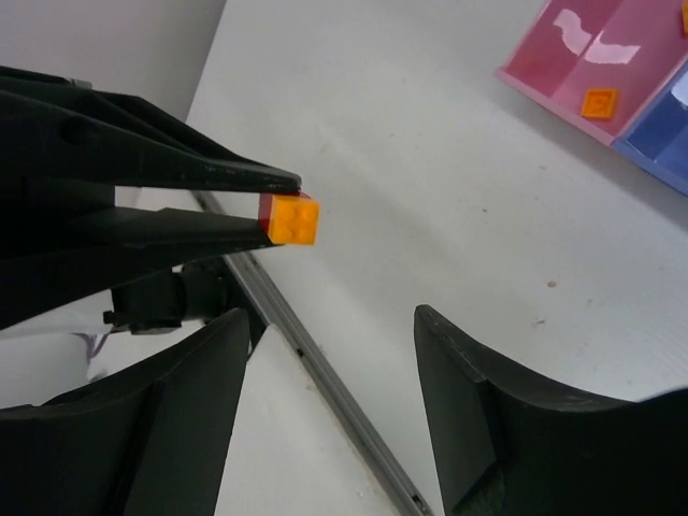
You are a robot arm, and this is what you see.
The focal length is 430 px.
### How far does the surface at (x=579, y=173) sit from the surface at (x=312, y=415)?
337 mm.

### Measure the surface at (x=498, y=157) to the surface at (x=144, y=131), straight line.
237 mm.

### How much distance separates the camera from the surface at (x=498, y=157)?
305 mm.

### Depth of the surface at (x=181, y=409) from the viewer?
89 mm.

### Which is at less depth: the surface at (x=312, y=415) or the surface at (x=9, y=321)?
The surface at (x=9, y=321).

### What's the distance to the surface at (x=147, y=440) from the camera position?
74 mm.

